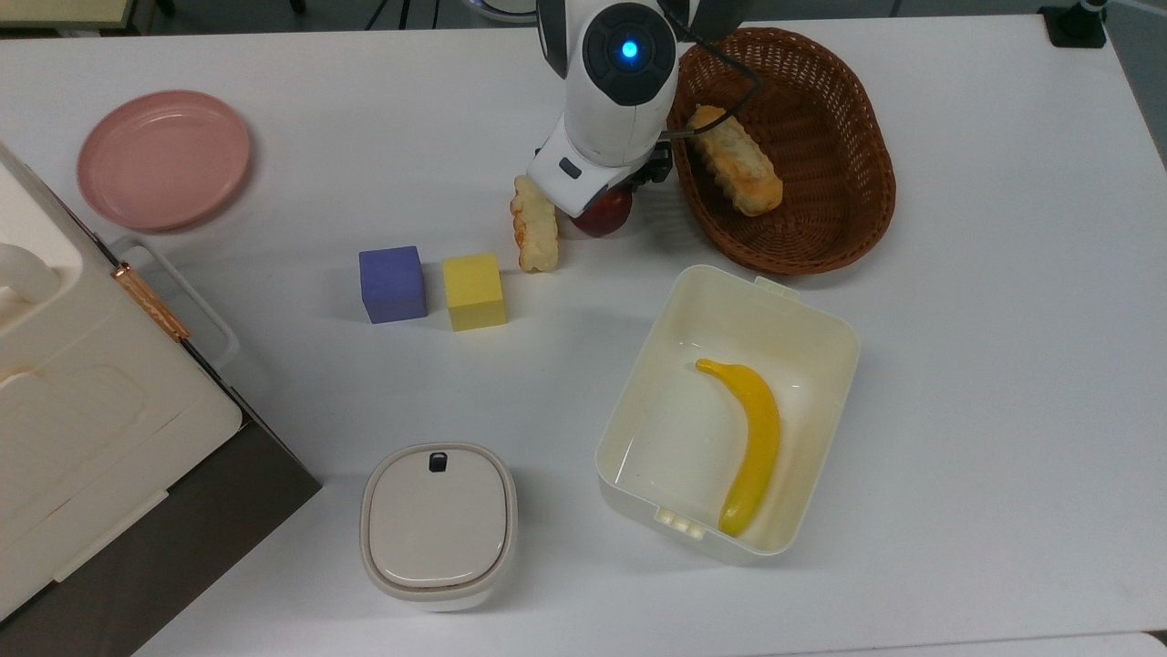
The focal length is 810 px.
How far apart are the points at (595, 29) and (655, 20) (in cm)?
4.4
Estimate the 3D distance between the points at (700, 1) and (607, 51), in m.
0.110
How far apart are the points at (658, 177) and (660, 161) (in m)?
0.038
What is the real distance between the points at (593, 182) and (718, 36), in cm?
16.2
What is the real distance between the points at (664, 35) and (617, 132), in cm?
8.2
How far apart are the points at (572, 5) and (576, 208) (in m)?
0.177
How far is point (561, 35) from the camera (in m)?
0.638
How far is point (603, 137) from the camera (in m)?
0.652
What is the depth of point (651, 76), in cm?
59.1
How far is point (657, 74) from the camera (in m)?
0.592
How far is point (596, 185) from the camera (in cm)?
72.7
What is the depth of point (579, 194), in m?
0.729
